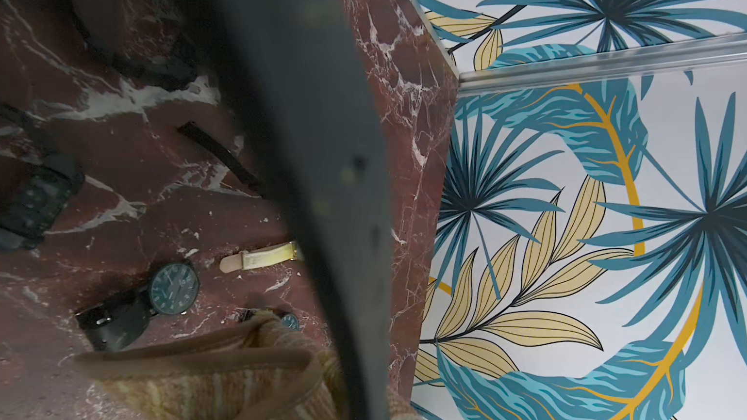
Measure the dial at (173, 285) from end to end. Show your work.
Real size ≈ 3.9 cm
Edges: (173, 263), (173, 314)
Size in pixels = 314 − 263 = 51 px
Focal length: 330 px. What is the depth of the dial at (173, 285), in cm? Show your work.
Distance = focal length × real size / size in pixels = 330 × 3.9 / 51 = 25.2 cm
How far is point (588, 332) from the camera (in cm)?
61.1
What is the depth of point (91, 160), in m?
0.216
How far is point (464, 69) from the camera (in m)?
0.729
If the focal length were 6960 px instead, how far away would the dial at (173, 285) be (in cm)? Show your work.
Distance = focal length × real size / size in pixels = 6960 × 3.9 / 51 = 532.2 cm
